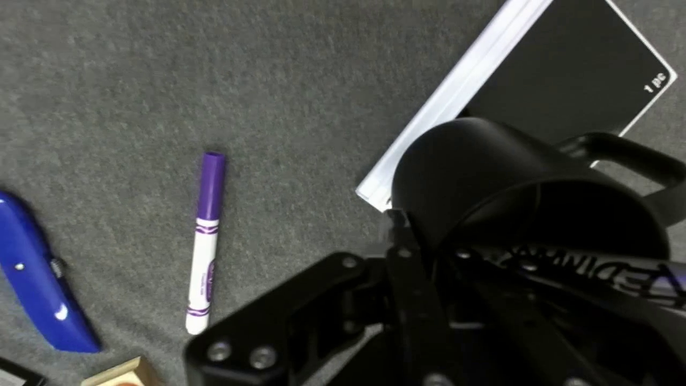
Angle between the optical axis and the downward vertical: 19 degrees
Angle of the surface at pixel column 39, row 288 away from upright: 84 degrees
